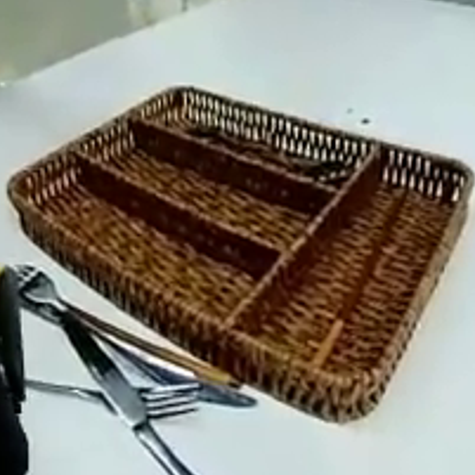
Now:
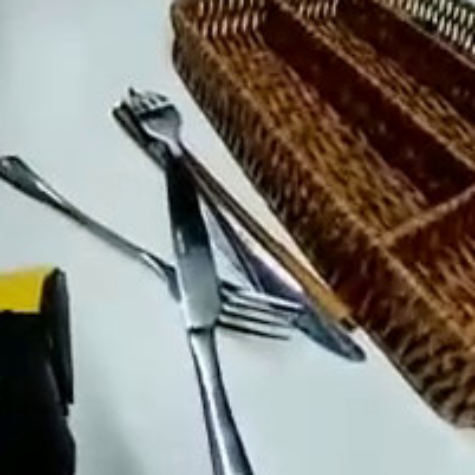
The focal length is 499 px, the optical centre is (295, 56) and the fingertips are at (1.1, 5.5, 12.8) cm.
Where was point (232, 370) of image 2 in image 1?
[175, 443]
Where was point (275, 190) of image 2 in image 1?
[143, 311]
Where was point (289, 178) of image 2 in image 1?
[148, 300]
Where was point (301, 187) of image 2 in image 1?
[159, 303]
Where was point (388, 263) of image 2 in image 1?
[236, 337]
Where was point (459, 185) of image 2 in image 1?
[268, 263]
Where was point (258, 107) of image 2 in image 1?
[105, 256]
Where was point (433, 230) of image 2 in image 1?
[262, 301]
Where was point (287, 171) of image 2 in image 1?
[144, 297]
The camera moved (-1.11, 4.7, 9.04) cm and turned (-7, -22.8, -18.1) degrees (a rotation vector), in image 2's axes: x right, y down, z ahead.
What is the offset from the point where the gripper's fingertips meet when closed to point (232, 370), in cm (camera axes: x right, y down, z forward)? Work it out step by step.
In image 1: (175, 443)
Lens distortion: too large to triangulate
Estimated depth ≈ 18.3 cm
Right of the camera ≈ -2.7 cm
Down from the camera ≈ 13.6 cm
From the fingertips = (right, down, depth) − fingertips = (-2.7, 13.6, 18.3) − (1.1, 5.5, 12.8) = (-3.8, 8.1, 5.5) cm
Would the fingertips close on that exact spot? no
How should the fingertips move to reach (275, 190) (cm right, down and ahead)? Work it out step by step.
In image 1: (143, 311)
Lens distortion: too large to triangulate
Estimated depth ≈ 26.8 cm
Right of the camera ≈ -1.1 cm
Down from the camera ≈ 7.4 cm
From the fingertips = (right, down, depth) − fingertips = (-1.1, 7.4, 26.8) − (1.1, 5.5, 12.8) = (-2.2, 1.9, 14.0) cm
Would the fingertips close on that exact spot? no
